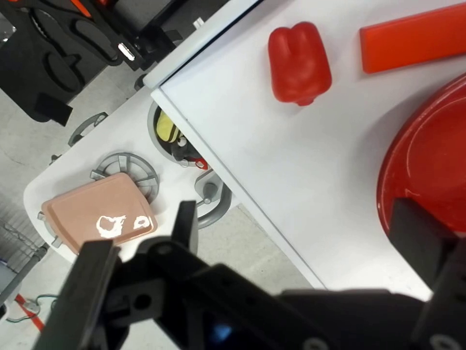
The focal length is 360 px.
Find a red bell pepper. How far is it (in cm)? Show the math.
Location: (297, 55)
Edges: (289, 28), (307, 105)
Size in the image = √((307 - 289)² + (105 - 28)²) = 79 px
True size ≈ 5.0 cm
Distance = focal length × true size / size in the image = 360 × 5.0 / 79 = 22.8 cm
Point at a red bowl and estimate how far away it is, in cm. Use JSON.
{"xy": [463, 161], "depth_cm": 25.6}
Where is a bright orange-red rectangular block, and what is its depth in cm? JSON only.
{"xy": [461, 28], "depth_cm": 22.4}
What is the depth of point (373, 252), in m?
0.310
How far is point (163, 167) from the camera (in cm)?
72.6
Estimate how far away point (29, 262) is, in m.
1.236
